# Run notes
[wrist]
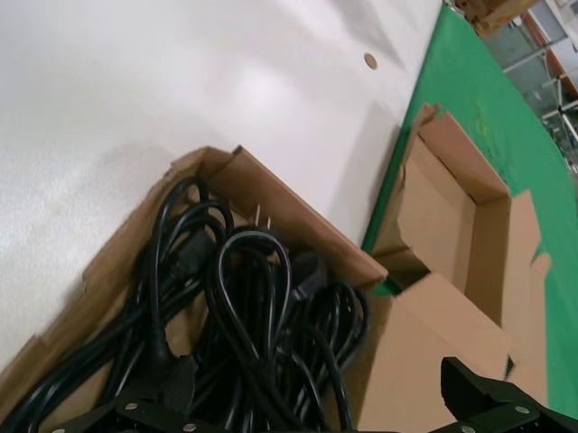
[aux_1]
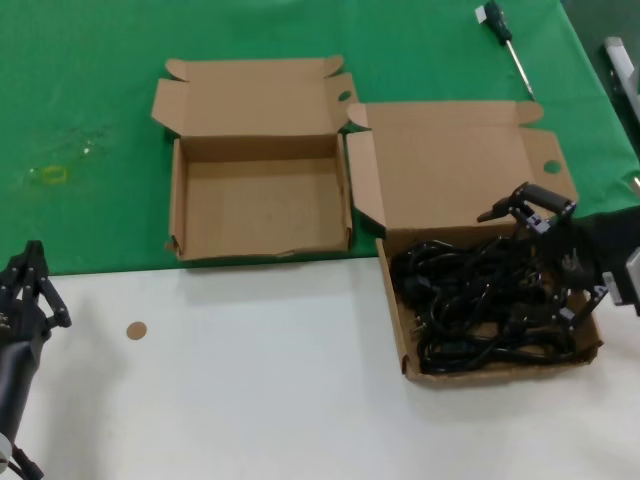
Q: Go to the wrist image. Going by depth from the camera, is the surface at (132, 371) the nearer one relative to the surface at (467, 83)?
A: Yep.
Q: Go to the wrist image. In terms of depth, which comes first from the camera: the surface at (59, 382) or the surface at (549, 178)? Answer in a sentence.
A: Weighing the surface at (59, 382) against the surface at (549, 178) for camera distance, the nearer is the surface at (59, 382).
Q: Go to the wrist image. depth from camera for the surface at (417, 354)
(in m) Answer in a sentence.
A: The range from the camera to the surface at (417, 354) is 0.319m.
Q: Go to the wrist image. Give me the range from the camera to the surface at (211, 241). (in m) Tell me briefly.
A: The depth at the surface at (211, 241) is 0.265m.
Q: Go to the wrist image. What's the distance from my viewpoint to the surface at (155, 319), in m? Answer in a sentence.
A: The surface at (155, 319) has a depth from the camera of 0.219m.
